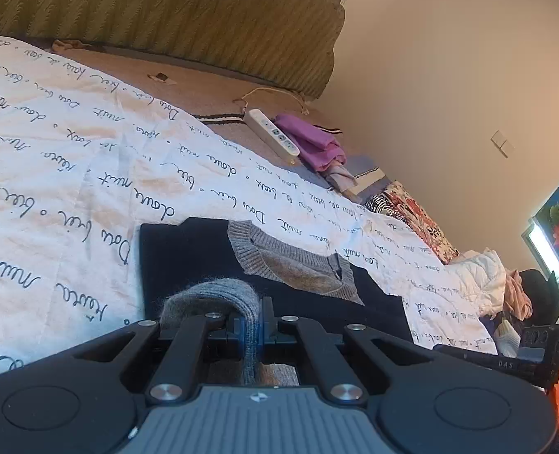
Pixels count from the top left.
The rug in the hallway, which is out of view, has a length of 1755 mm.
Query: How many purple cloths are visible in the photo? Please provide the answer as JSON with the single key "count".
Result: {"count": 1}
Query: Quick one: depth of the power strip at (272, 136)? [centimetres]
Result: 72.2 centimeters.
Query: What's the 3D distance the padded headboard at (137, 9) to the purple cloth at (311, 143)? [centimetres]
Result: 59.5 centimeters.
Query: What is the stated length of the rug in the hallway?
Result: 1755 mm
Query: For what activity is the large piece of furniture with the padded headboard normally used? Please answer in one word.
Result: Sleeping
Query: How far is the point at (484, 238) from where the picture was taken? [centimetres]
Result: 171.7 centimeters.
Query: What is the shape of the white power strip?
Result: Long and rectangular
